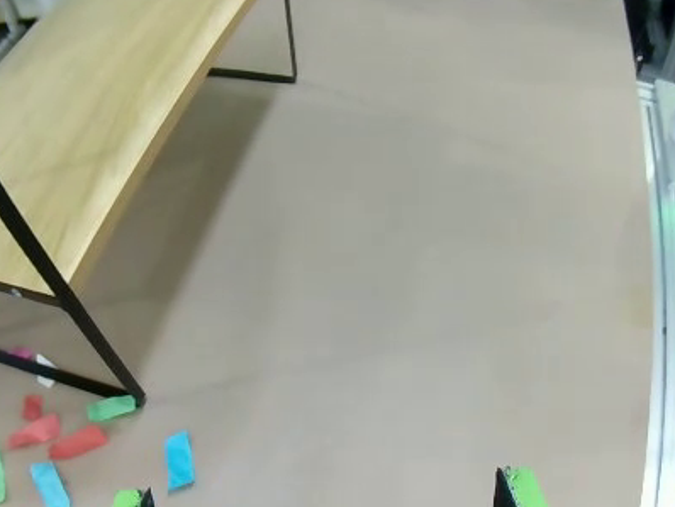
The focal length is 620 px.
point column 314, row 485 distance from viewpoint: 41.9 centimetres
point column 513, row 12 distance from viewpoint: 77.0 centimetres
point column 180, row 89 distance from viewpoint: 43.2 centimetres
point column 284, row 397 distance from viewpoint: 46.0 centimetres
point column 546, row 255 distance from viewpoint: 53.4 centimetres
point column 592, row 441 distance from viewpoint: 43.3 centimetres
